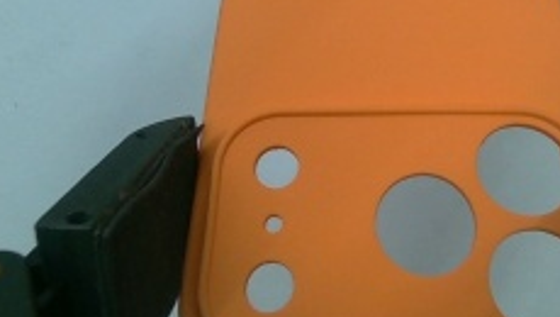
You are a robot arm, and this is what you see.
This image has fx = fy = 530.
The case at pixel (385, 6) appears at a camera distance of 0.10 m.
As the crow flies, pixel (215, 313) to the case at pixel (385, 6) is 0.06 m.
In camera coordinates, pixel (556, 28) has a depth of 0.09 m.
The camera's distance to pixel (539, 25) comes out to 0.09 m.
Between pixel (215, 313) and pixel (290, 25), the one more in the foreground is pixel (215, 313).
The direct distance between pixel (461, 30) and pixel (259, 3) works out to 0.04 m.
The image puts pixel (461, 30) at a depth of 0.09 m.
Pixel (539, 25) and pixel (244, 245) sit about 0.07 m from each other.
